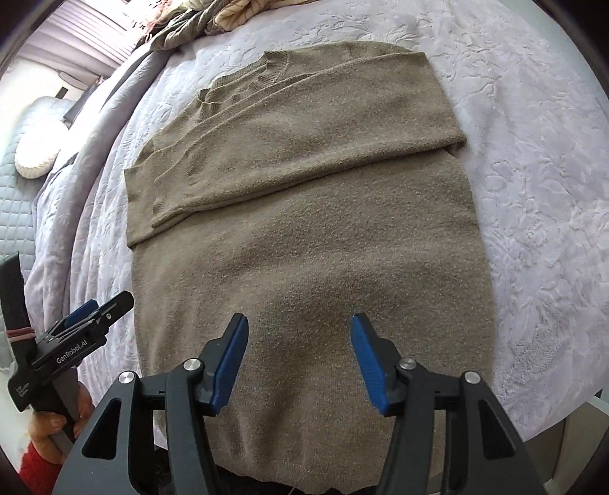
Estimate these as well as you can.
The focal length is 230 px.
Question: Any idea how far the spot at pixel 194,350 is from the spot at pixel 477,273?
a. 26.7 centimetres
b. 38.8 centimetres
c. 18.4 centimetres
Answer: a

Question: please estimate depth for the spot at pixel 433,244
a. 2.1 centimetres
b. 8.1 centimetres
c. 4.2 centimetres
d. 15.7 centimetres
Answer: d

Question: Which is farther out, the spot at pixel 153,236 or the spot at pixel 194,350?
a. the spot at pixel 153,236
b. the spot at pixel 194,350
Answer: a

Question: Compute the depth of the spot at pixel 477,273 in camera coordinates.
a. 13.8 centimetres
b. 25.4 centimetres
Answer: a

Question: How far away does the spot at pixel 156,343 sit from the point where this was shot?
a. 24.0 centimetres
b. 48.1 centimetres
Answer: a

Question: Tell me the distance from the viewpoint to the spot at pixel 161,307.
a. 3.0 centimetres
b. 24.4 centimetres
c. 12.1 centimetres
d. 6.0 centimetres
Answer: b

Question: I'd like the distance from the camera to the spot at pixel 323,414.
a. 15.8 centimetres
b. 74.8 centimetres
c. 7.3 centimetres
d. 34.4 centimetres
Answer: a

